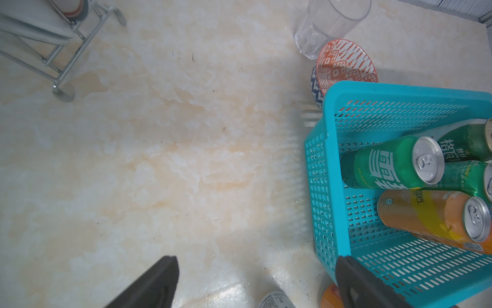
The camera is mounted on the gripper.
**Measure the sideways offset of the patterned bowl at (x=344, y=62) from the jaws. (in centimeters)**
right by 15 cm

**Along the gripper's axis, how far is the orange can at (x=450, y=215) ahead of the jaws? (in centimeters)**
10 cm

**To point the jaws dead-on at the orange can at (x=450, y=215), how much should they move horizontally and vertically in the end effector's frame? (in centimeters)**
right by 25 cm / down by 7 cm

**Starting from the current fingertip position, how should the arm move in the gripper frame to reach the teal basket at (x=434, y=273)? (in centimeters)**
right by 27 cm / down by 16 cm / forward by 9 cm

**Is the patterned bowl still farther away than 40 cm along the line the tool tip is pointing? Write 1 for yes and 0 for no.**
0

